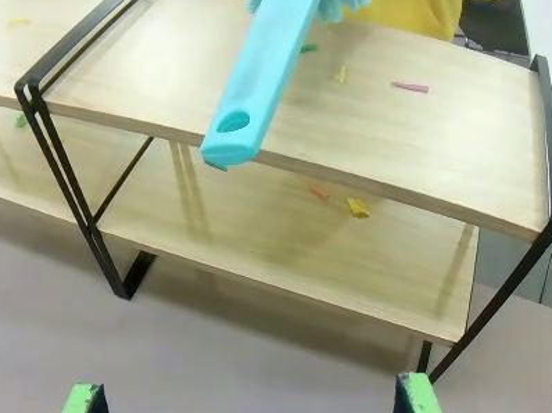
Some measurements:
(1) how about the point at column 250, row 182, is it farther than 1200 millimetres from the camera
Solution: no
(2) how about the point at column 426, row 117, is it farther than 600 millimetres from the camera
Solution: no
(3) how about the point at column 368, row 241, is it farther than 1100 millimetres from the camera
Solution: no
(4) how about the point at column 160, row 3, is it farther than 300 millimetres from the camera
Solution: yes
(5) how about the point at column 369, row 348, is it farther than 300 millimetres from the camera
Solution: yes
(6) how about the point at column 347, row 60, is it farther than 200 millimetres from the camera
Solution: yes
